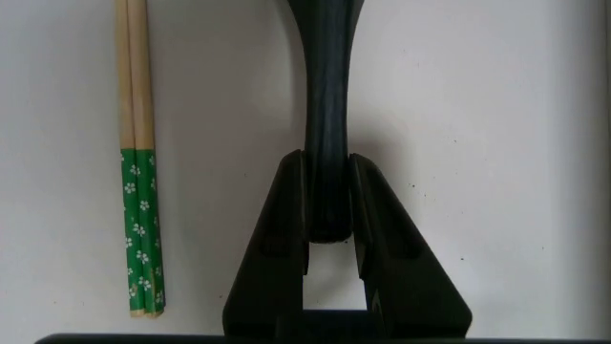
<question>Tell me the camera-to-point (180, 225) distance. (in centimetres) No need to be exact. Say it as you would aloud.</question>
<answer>fifteen centimetres</answer>
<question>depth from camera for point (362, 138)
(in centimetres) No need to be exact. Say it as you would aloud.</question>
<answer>fifteen centimetres</answer>
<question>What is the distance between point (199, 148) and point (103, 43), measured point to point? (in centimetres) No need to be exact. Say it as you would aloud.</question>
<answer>seven centimetres</answer>
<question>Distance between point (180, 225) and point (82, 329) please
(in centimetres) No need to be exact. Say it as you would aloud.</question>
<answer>seven centimetres</answer>
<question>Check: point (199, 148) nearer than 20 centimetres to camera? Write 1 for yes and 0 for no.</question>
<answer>1</answer>
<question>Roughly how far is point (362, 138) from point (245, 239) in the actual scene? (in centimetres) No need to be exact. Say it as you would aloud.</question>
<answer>seven centimetres</answer>
